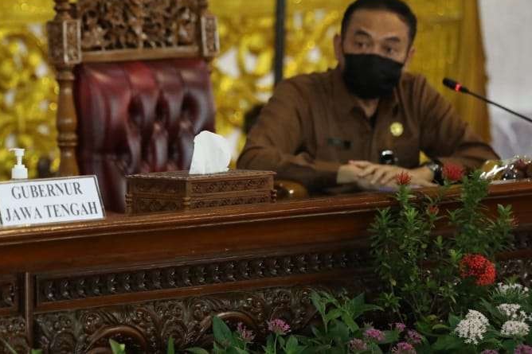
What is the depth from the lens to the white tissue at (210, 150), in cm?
585.2
